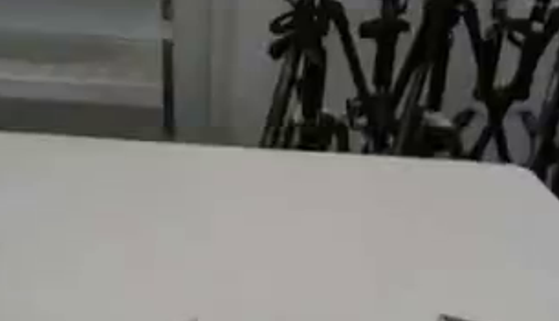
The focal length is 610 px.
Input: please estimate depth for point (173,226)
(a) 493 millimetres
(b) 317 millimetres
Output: a
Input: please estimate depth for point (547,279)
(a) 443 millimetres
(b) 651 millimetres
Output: a
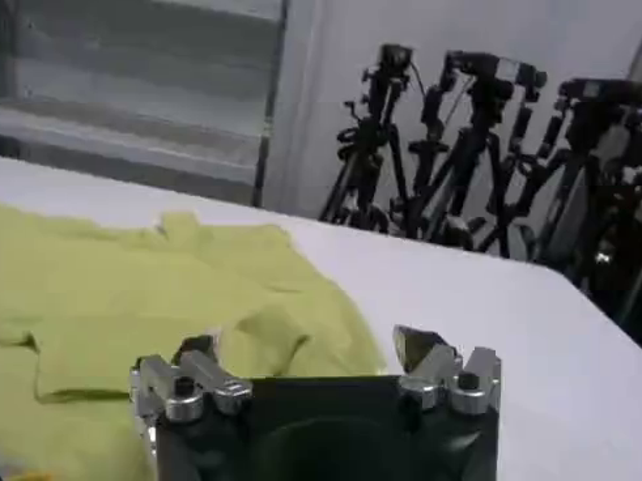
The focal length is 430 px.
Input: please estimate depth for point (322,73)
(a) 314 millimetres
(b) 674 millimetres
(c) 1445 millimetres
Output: c
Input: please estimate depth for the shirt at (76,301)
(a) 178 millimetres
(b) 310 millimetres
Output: b
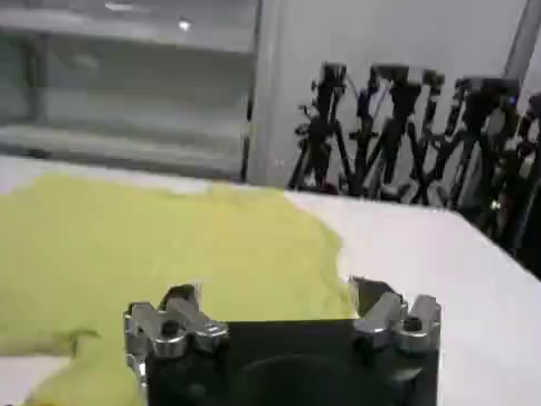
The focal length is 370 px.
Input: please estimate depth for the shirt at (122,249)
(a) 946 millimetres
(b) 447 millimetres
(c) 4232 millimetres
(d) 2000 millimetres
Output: b
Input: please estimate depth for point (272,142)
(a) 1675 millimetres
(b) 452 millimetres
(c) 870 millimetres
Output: a
